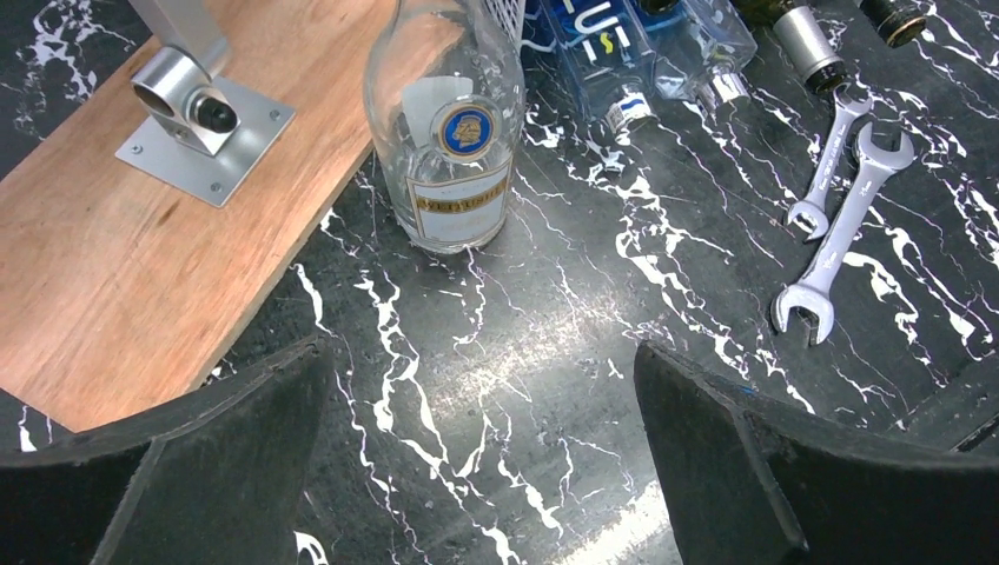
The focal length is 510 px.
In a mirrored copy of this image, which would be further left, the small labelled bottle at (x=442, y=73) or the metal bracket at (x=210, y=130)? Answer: the small labelled bottle
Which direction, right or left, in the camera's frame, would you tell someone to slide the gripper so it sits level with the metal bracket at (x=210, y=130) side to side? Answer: left
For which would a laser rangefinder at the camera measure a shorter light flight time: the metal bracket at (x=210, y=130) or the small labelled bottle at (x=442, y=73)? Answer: the small labelled bottle
